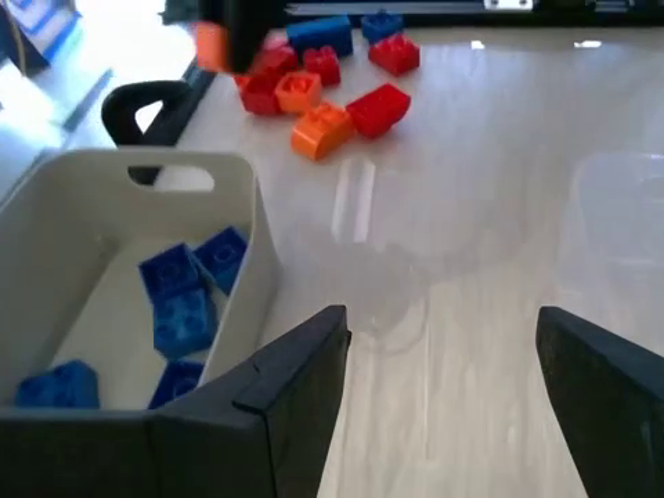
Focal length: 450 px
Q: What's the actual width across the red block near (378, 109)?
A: 0.035 meters
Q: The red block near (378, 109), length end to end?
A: 0.052 meters
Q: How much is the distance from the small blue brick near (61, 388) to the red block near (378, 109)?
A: 0.288 meters
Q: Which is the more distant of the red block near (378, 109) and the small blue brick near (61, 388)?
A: the red block
